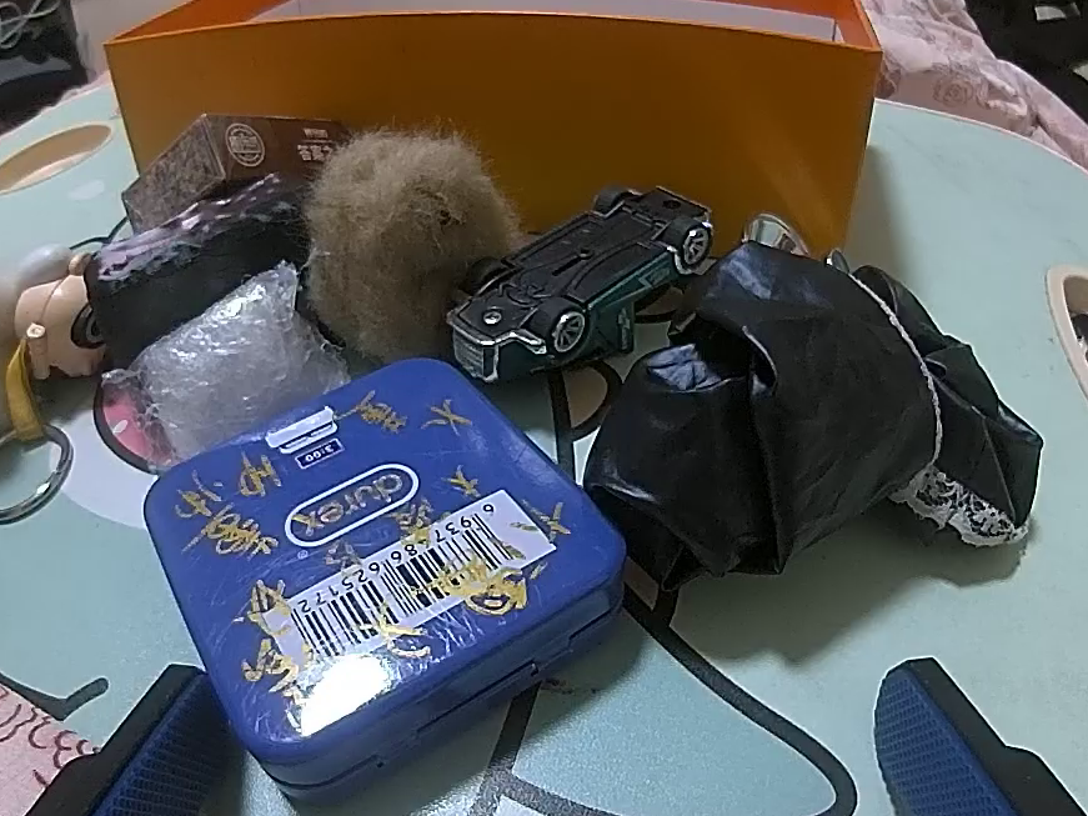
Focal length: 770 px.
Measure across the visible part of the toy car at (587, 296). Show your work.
Physical size ≈ 3.1 cm
Endpoints: (550, 232), (620, 352)
Size in pixels = √((620 − 550)² + (352 − 232)²) = 139 px
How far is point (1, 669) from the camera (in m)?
0.12
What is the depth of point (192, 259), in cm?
15.0
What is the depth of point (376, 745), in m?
0.10
